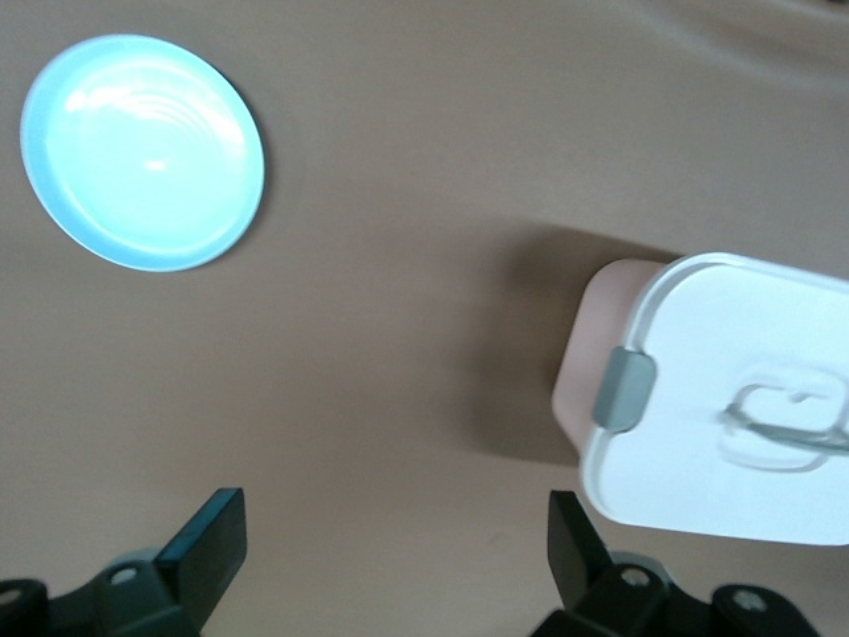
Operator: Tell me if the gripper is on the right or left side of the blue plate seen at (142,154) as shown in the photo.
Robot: Right.
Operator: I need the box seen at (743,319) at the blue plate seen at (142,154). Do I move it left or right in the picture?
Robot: Left.
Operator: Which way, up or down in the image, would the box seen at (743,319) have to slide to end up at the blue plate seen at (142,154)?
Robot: Up.
